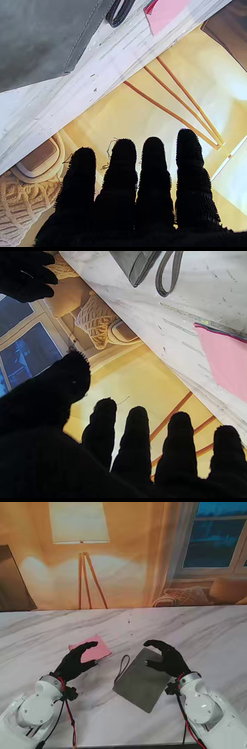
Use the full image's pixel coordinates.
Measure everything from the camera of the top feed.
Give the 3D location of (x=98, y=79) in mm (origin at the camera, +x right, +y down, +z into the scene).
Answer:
(-52, -94, 412)

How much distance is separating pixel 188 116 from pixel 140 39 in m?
0.29

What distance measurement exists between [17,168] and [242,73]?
2.572ft

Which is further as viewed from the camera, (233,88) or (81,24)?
(233,88)

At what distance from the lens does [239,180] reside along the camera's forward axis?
0.53 m

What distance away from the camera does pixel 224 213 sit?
0.50m

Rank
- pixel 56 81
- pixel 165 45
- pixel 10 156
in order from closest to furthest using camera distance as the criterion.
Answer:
pixel 56 81, pixel 10 156, pixel 165 45

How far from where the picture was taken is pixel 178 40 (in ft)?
2.19

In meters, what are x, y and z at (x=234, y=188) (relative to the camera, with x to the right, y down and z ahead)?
(0.333, 0.196, 0.522)

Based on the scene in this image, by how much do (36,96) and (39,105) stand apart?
0.04m

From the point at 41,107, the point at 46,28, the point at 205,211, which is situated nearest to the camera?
the point at 205,211

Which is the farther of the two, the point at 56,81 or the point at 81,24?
the point at 56,81

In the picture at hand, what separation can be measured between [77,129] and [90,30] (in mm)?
363

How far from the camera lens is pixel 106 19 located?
233 mm

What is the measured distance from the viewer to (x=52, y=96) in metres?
0.32

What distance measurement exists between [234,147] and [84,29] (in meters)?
0.56

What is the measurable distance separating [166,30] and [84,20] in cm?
33.0

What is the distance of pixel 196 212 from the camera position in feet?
0.28

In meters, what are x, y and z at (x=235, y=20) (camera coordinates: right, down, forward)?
(0.472, -0.437, 0.734)

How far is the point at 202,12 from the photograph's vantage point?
55.0cm

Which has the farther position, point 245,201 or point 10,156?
point 245,201

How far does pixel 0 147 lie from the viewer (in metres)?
0.35

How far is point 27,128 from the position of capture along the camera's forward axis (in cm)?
36.0
